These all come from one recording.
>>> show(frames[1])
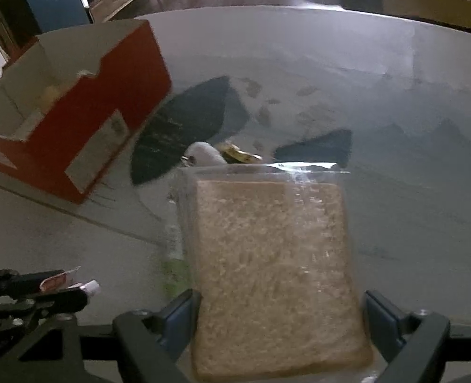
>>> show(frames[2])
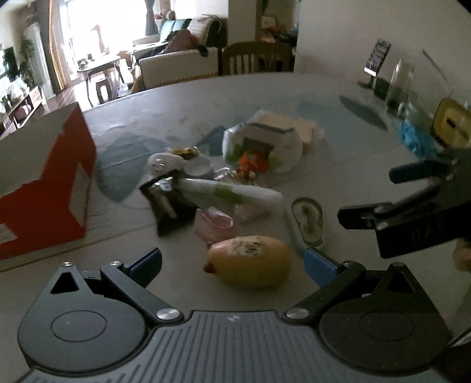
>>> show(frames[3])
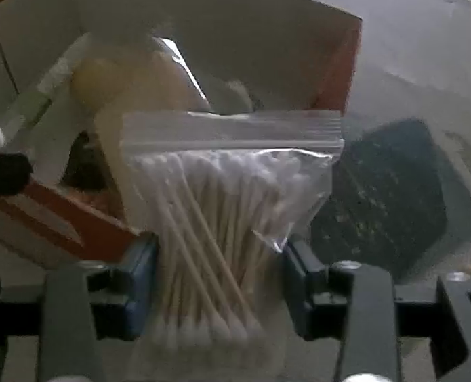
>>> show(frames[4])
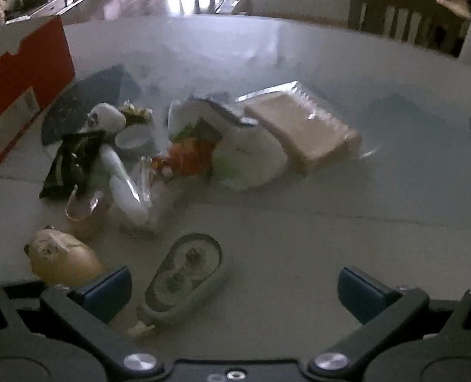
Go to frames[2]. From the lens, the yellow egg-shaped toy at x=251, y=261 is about 187mm away.
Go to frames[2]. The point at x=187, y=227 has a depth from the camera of 263mm.
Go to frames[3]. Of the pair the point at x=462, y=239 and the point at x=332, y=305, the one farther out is the point at x=462, y=239.
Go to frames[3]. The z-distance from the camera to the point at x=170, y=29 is 411mm.
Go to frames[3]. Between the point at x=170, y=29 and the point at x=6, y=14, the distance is 139mm.
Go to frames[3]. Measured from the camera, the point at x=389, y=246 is 343mm away.
